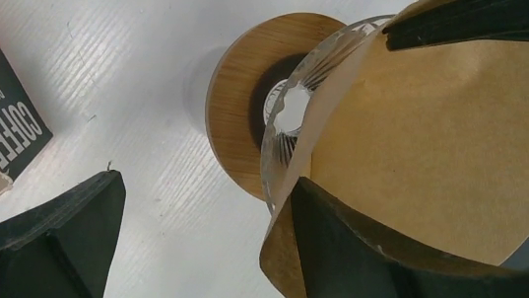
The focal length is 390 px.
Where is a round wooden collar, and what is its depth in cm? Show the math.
Position in the image: (267, 52)
Opposite edges: (222, 168), (296, 13)
Span in pixels = √((296 - 222)² + (168 - 13)²) = 172 px
Real span ≈ 8.4 cm
Distance = focal length · real span / span in pixels = 390 · 8.4 / 172 = 19.0 cm
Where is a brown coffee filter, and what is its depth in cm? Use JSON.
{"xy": [414, 136], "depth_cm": 14.5}
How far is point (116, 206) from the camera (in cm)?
14.1
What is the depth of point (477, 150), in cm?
14.0
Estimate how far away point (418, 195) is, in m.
0.15
